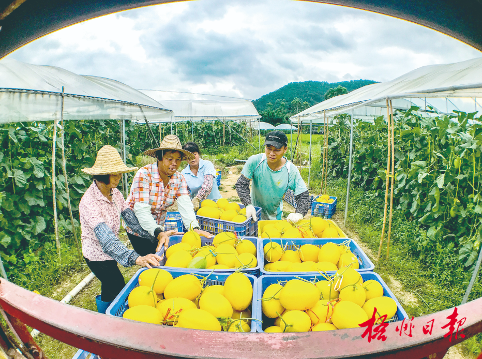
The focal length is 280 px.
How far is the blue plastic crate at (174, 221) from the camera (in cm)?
337.5
